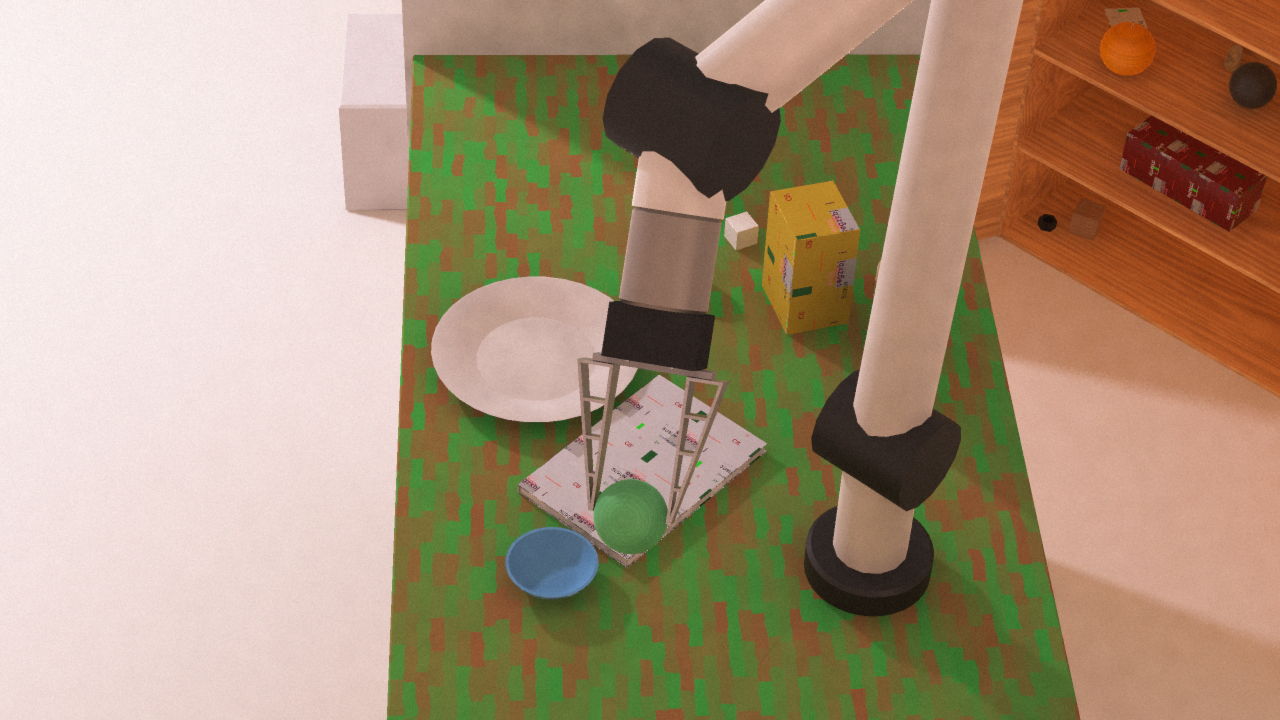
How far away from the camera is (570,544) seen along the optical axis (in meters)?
2.26

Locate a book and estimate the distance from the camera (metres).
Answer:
(644, 459), 2.342 metres

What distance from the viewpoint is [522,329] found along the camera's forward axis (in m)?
2.48

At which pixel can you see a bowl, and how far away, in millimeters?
[551,562], 2254 millimeters

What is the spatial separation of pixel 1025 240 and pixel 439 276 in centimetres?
150.0

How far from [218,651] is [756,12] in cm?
165.4

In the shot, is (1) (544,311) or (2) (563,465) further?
(1) (544,311)

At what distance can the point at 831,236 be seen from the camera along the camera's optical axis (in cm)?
241.0

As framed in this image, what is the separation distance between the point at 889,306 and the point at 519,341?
0.56 m

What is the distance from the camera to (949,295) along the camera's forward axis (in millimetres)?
1999

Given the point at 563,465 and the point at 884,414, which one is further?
the point at 563,465

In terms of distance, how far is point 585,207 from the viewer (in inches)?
103.30

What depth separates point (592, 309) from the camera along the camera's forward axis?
248.9cm

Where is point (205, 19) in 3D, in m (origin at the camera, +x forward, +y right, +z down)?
(4.150, -0.745, -0.584)

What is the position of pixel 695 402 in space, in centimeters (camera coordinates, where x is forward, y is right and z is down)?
(240.0, 5.5, 4.2)

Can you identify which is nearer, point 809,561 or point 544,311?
point 809,561

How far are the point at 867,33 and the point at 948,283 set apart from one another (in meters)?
0.29

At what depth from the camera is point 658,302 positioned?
1.78m

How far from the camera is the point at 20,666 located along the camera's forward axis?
314.0 centimetres
